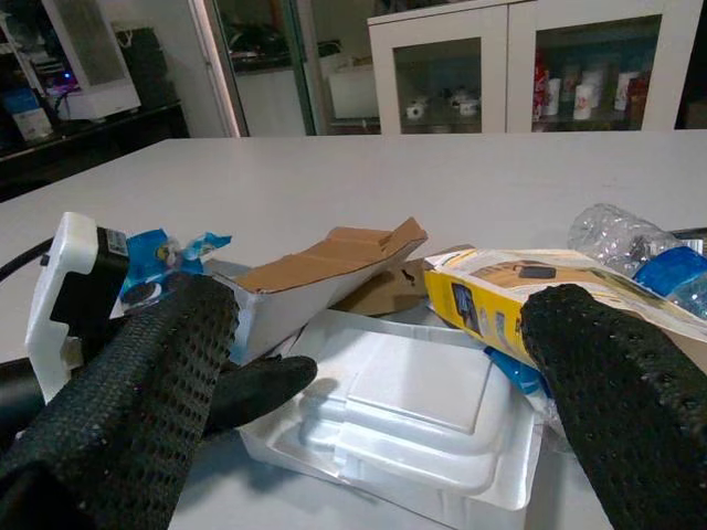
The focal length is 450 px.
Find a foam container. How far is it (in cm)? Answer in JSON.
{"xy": [409, 419], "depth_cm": 20.8}
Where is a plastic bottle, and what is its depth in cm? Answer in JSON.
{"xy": [610, 234], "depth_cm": 28.9}
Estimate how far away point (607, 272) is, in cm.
24.0
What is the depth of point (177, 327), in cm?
7.2
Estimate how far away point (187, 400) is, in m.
0.074
